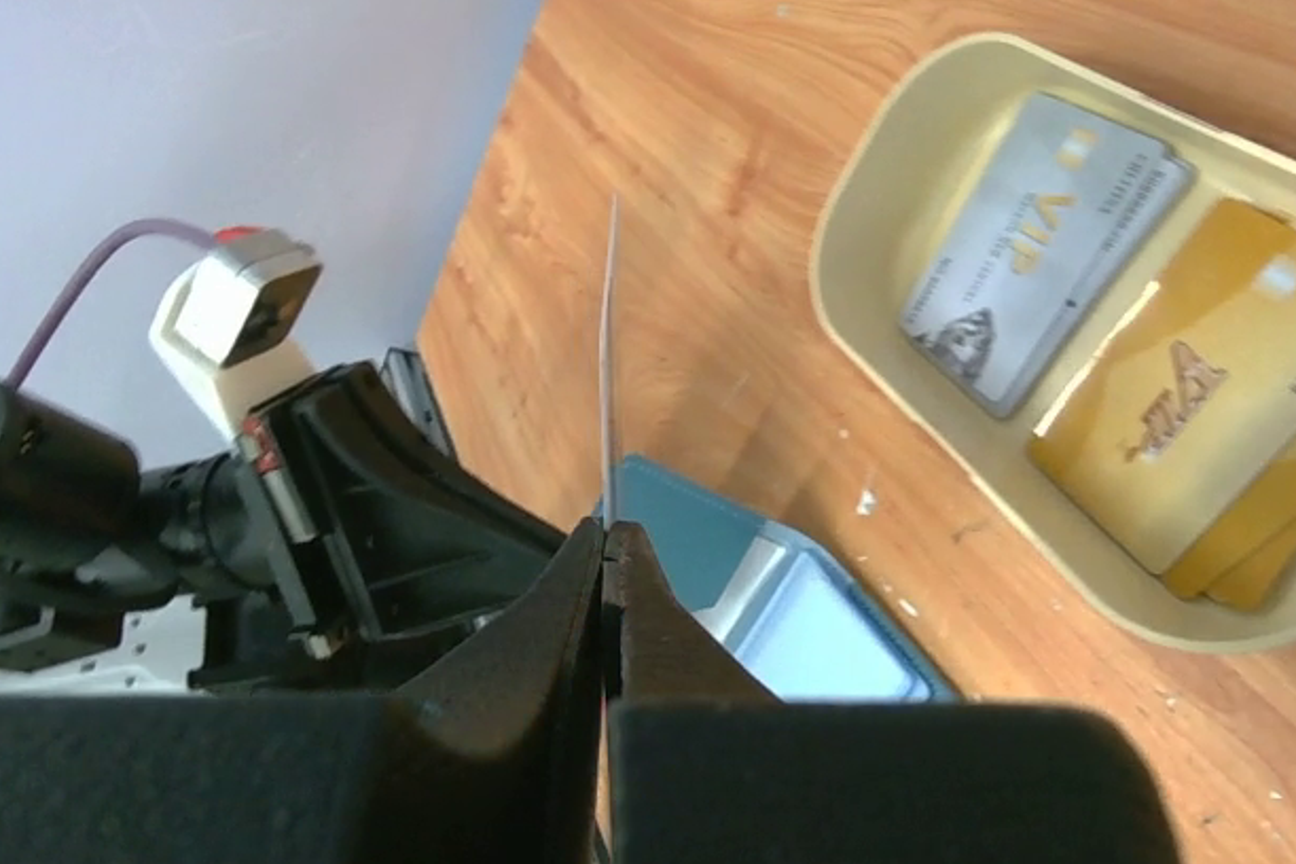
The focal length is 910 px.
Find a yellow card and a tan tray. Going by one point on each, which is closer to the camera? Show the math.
Yellow card: pixel (1267, 318), depth ≈ 22.0 cm
Tan tray: pixel (898, 176), depth ≈ 30.6 cm
Comparison: 22.0 < 30.6
Closer: yellow card
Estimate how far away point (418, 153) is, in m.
0.707
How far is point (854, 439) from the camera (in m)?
0.342
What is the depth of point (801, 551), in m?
0.344
